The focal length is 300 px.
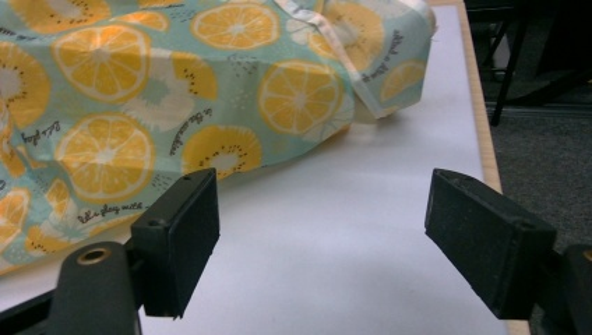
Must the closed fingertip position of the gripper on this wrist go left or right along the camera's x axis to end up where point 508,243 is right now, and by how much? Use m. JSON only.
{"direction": "right", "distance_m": 0.039}

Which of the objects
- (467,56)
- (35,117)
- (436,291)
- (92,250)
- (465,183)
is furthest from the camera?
(467,56)

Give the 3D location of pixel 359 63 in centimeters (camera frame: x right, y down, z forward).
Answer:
(4.0, -6.6, 19.2)

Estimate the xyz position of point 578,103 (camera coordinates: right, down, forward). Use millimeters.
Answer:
(984, -220, 1049)

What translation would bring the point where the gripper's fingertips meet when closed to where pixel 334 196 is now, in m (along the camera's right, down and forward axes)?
(0.017, 0.013, 0.088)

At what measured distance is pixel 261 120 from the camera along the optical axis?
189mm

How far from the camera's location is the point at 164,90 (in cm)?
17.4

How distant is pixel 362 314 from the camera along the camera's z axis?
147 mm

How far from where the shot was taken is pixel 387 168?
0.21m

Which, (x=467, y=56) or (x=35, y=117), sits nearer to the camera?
(x=35, y=117)

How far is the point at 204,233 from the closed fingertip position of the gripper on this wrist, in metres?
0.04

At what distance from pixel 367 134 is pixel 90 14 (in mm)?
198

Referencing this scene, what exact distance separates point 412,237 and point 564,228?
0.89 metres

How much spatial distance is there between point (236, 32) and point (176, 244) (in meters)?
0.15

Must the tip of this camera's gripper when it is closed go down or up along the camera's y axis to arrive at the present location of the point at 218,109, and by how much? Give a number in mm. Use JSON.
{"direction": "up", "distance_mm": 41}

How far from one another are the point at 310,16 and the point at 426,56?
3.09 inches

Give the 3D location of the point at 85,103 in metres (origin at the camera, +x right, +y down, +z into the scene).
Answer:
(-0.120, -0.036, 0.172)

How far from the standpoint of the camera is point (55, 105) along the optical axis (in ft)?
0.56

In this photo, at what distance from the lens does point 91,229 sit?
0.18 meters

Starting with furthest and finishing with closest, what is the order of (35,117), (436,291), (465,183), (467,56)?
(467,56), (35,117), (436,291), (465,183)

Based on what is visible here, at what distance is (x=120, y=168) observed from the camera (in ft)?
0.57

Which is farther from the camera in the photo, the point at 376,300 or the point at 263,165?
the point at 263,165

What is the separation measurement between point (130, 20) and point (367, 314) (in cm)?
20.6

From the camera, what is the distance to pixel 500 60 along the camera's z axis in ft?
3.76

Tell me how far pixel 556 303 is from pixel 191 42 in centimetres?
18.9

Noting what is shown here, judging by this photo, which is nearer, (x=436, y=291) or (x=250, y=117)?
(x=436, y=291)

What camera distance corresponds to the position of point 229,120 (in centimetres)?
18.3
